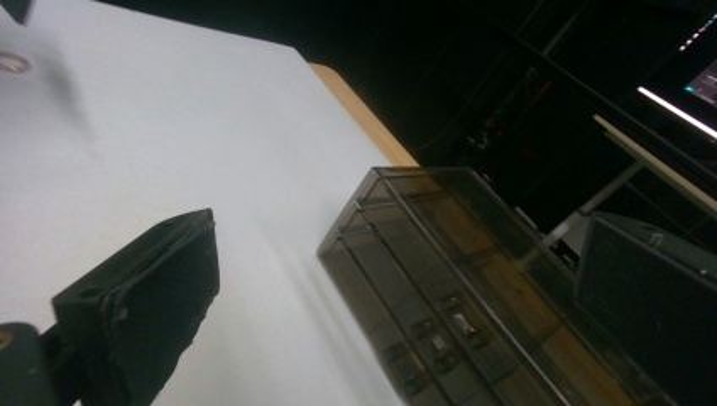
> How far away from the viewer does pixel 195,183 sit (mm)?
Roughly 312 mm.
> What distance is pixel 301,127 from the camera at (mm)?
About 461 mm from the camera.
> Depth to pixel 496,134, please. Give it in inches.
Estimated at 68.7 in.
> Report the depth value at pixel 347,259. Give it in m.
Approximately 0.292 m.
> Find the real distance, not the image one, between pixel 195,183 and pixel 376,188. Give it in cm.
Around 15.9 cm.
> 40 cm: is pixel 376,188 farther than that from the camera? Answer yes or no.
no
